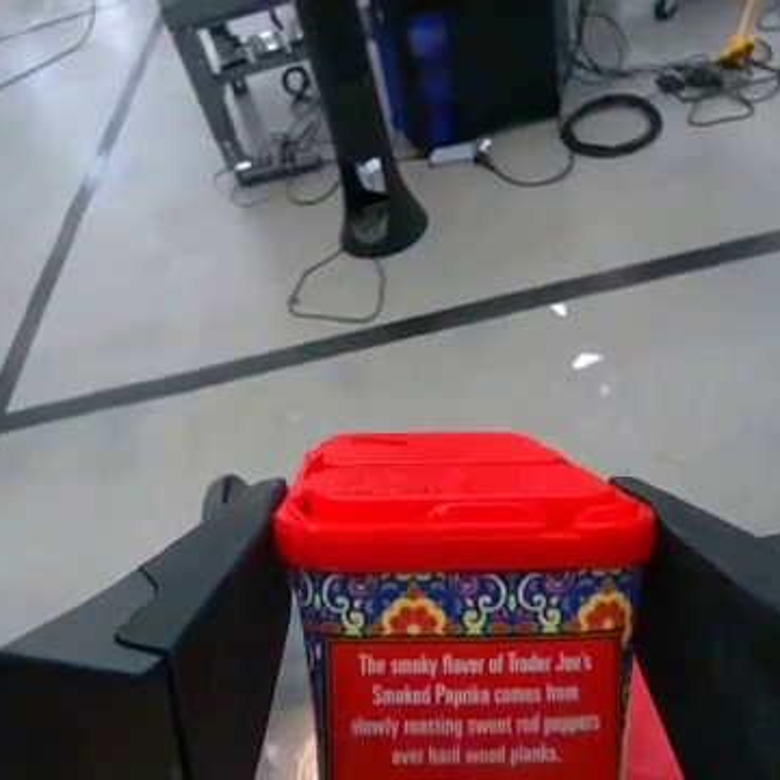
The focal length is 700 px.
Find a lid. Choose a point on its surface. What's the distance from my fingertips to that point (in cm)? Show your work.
Where the fingertips would meet: at (443, 519), depth ≈ 11.0 cm
Lid: at (443, 512), depth ≈ 8.0 cm
Forward = object depth - fingertip depth = 8.0 - 11.0 = -3.0 cm
Right of the fingertips ≈ -0.3 cm
Down from the fingertips ≈ -0.6 cm
Distance = sqrt(forward^2 + right^2 + down^2) = sqrt((-3.0)^2 + (-0.3)^2 + (-0.6)^2) = 3.1 cm
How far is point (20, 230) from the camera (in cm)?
249.6
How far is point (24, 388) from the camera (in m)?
1.86
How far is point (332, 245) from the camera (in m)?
1.96
